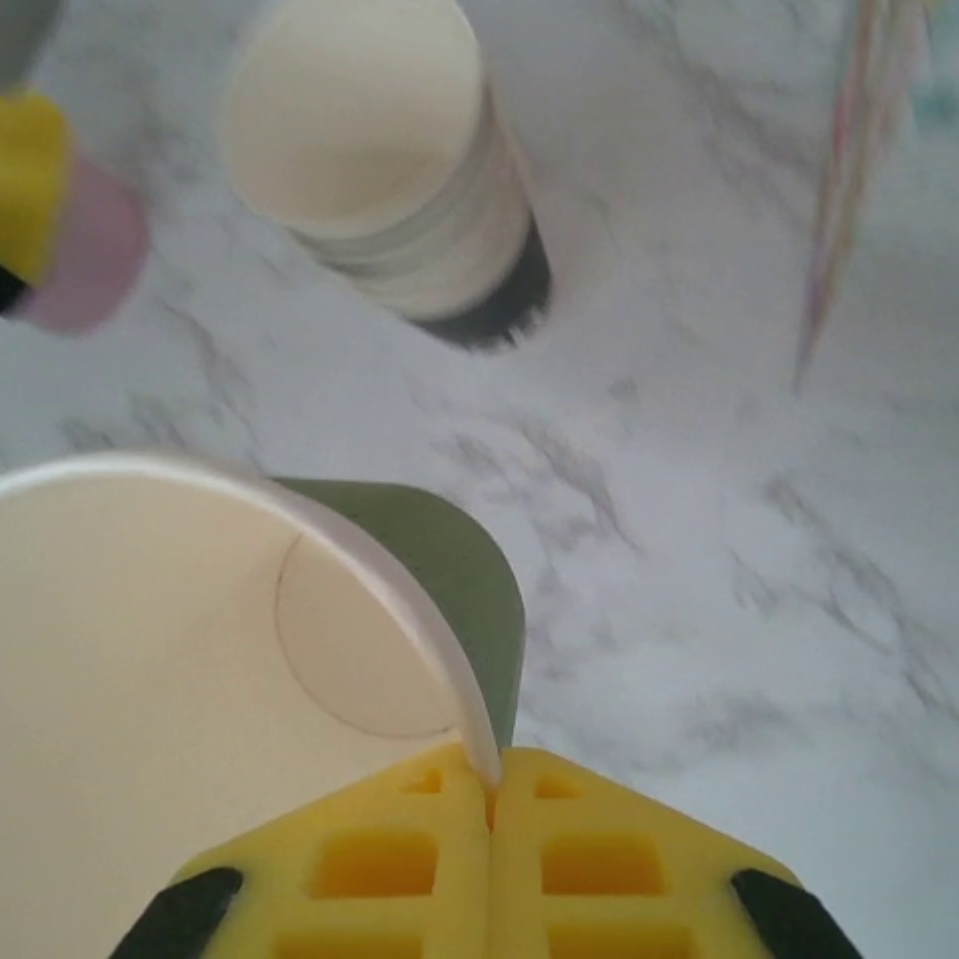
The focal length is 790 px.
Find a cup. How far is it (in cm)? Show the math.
Position in the image: (362, 134)
Edge pixels: (266, 215), (508, 135)
Span in pixels = sqrt((508 - 266)**2 + (215 - 135)**2) = 255 px
Real span ~ 8.2 cm
Depth = focal length * real span / span in pixels = 790 * 8.2 / 255 = 25.4 cm
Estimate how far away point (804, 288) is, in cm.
35.9
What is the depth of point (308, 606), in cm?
16.4
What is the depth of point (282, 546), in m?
0.161
